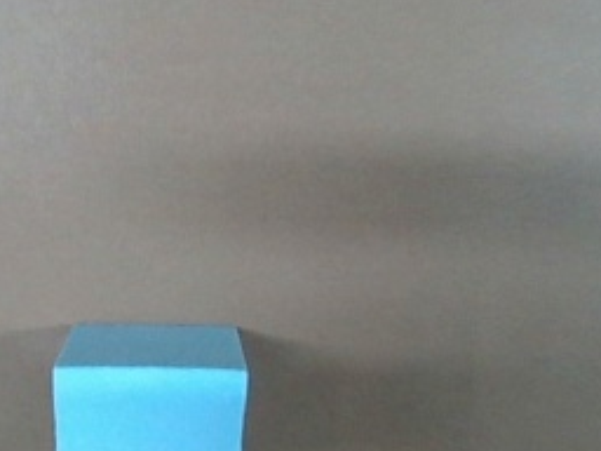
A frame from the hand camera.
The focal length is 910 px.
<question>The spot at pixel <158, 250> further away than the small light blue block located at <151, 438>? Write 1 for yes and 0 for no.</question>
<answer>1</answer>
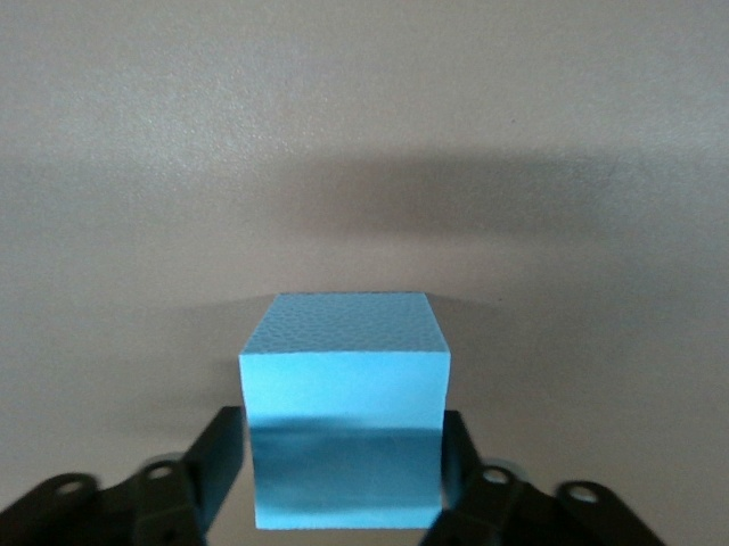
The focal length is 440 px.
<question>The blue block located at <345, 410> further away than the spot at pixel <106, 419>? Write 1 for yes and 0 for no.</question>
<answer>0</answer>
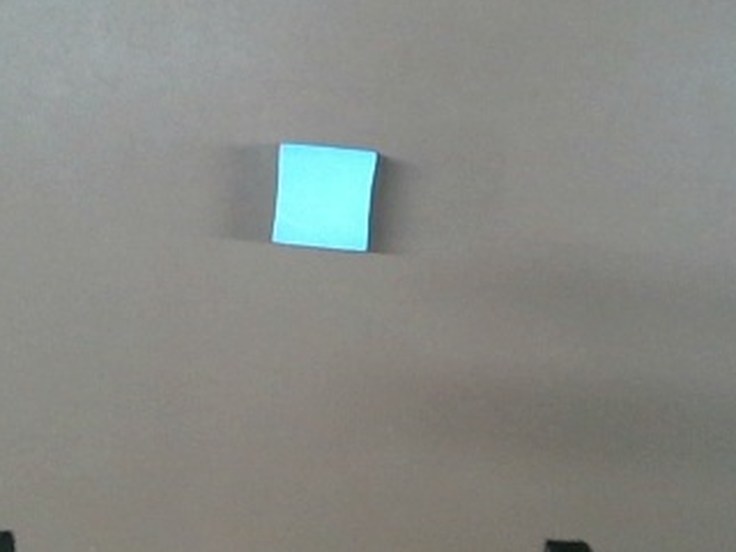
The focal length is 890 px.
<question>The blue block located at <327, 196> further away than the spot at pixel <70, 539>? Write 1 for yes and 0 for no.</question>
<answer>0</answer>
